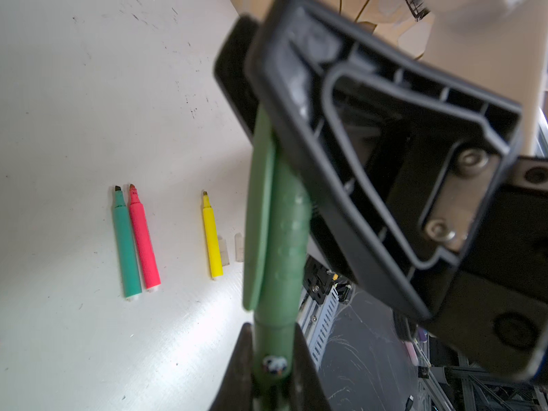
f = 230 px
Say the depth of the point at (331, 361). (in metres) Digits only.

0.415

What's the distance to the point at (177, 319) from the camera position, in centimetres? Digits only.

26.8

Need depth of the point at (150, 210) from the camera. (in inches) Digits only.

11.2

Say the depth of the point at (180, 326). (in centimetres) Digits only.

26.8

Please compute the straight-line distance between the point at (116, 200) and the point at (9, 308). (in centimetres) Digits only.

11.7

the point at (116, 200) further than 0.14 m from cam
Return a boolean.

true

